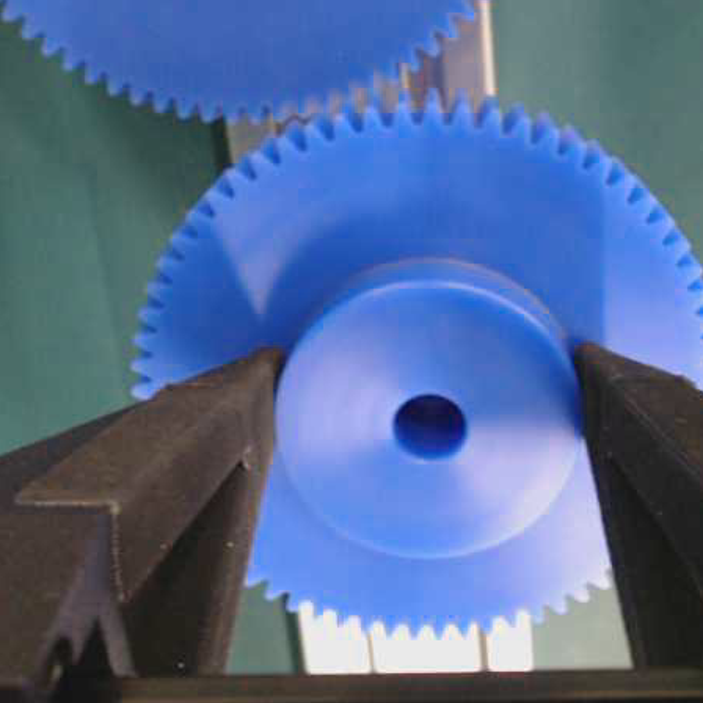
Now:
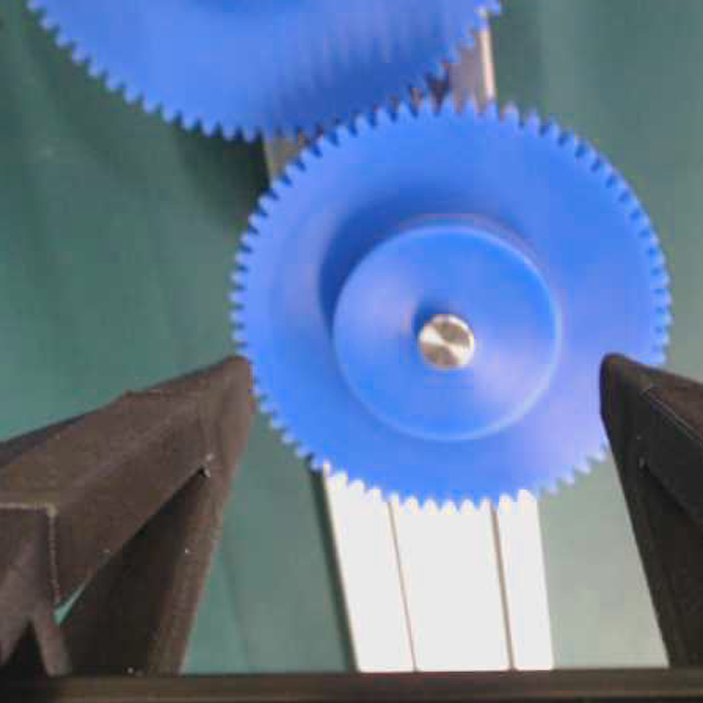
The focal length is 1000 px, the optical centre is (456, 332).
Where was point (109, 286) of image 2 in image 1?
[47, 289]
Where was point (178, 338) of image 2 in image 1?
[125, 350]
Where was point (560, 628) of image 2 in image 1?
hidden
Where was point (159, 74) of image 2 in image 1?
[102, 48]
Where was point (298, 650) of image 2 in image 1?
hidden
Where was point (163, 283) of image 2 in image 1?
[110, 288]
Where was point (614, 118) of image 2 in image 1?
[627, 121]
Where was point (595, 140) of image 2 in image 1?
[605, 145]
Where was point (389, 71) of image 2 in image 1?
[374, 55]
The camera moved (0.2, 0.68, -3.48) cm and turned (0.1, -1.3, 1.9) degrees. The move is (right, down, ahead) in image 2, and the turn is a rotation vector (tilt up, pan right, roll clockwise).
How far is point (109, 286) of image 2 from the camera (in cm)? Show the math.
Same point in image 1: (47, 289)
Lens distortion: small
With the camera's turn undone = (47, 289) rotated by (-0.1, 1.3, -1.9) degrees = (72, 304)
Disparity in x = 72 - 109 = -37 px
Pixels from centre = 72 - 456 = -384 px
Depth = (focal length × move right - pixels from centre × move ahead) / disparity = (1000 × 0.2 - (-384) × (-3.48)) / (-37) = (200 - 1336.32) / (-37) = -1136.32 / (-37) = 30.7 cm
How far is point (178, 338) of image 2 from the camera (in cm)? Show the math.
Same point in image 1: (125, 350)
Lens distortion: small
With the camera's turn undone = (125, 350) rotated by (-0.1, 1.3, -1.9) degrees = (151, 362)
Disparity in x = 151 - 178 = -27 px
Pixels from centre = 151 - 456 = -305 px
Depth = (focal length × move right - pixels from centre × move ahead) / disparity = (1000 × 0.2 - (-305) × (-3.48)) / (-27) = (200 - 1061.4) / (-27) = -861.4 / (-27) = 31.9 cm
